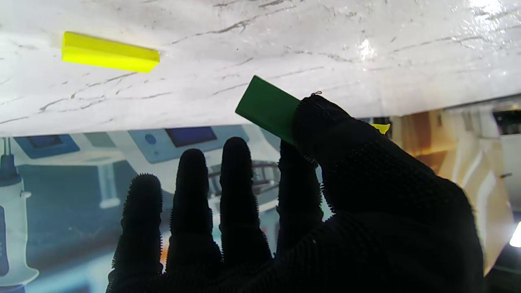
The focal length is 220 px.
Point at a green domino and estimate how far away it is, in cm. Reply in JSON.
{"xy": [266, 108], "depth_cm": 9.7}
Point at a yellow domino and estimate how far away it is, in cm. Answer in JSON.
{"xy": [108, 52], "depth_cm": 11.2}
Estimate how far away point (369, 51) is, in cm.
15.9
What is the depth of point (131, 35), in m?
0.11
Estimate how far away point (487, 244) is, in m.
1.40
